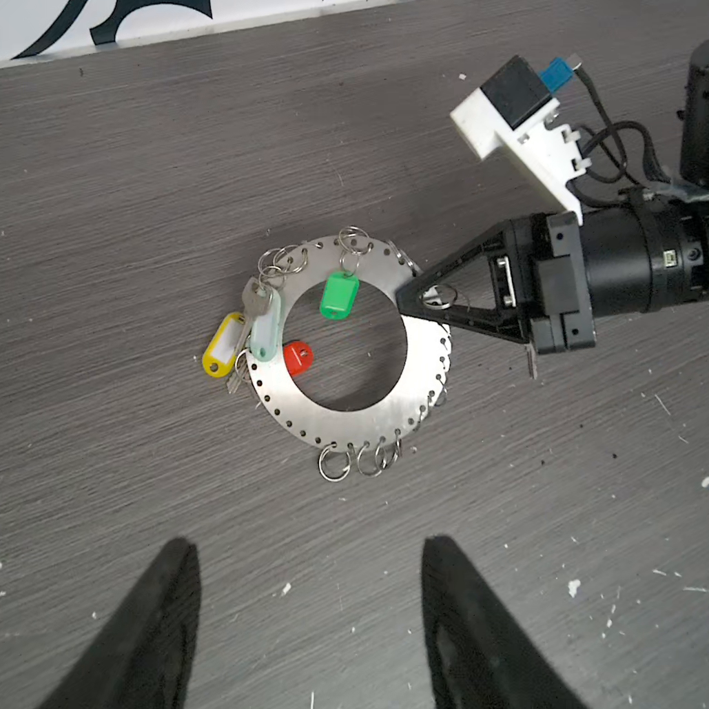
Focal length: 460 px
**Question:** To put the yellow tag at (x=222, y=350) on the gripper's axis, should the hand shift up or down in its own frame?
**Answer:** Go down.

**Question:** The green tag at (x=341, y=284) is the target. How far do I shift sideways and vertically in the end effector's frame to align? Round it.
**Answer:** Go 3 cm to the right and 5 cm down.

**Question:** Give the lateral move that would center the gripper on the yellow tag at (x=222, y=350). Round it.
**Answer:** Just about 6 cm to the left.

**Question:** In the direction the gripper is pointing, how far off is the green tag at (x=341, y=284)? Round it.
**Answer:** Approx. 23 cm.

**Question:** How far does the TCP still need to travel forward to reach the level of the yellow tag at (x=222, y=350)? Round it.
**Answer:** Looks like 22 cm.

